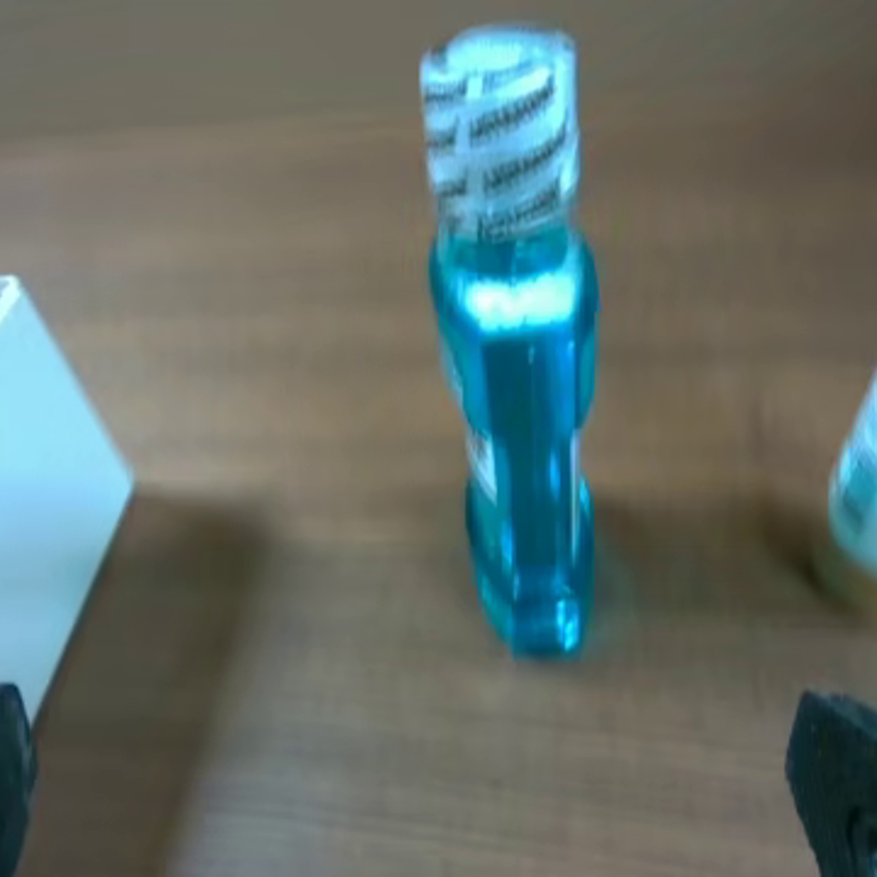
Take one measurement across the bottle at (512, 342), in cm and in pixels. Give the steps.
Actual span ≈ 3.5 cm
Endpoints: (441, 349), (596, 334)
Span in the image = √((596 - 441)² + (349 - 334)²) = 156 px
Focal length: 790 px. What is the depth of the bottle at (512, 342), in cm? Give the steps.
Distance from the camera = focal length · actual span / span in the image = 790 · 3.5 / 156 = 17.7 cm
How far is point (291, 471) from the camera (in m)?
0.327
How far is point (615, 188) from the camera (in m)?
0.456
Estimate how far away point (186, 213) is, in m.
0.500
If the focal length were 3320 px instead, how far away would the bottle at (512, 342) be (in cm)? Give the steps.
Distance from the camera = focal length · actual span / span in the image = 3320 · 3.5 / 156 = 74.5 cm
